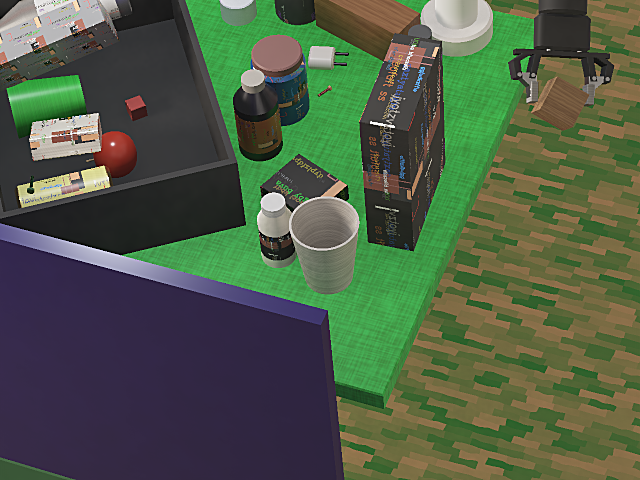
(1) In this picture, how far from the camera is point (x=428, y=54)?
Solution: roughly 2.61 m
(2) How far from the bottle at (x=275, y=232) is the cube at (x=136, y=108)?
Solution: roughly 0.33 m
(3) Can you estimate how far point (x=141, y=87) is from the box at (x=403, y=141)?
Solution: roughly 0.50 m
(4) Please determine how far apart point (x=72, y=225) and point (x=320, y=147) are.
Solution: roughly 0.36 m
